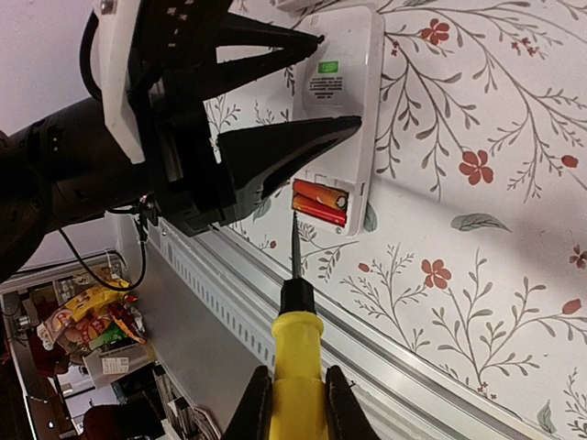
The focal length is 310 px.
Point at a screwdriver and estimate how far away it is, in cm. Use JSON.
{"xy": [298, 408], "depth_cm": 7.1}
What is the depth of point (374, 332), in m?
0.200
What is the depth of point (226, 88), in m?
0.174
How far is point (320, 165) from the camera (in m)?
0.185
